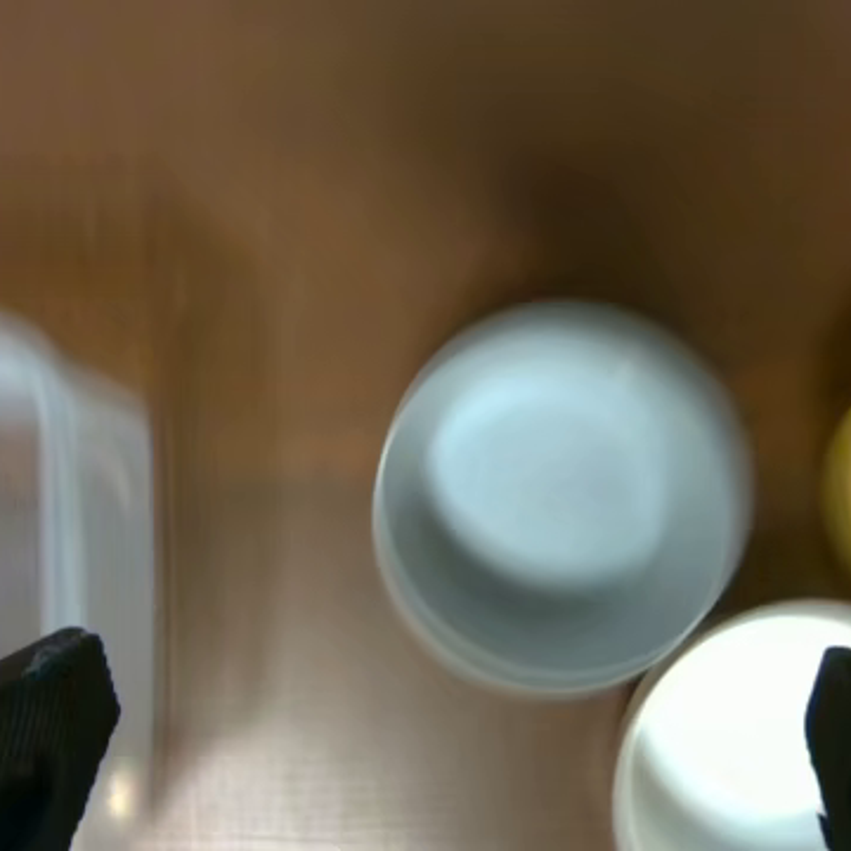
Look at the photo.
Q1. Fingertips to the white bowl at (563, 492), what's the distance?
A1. 208 mm.

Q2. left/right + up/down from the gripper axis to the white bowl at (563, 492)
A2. Right 43 mm, then down 77 mm.

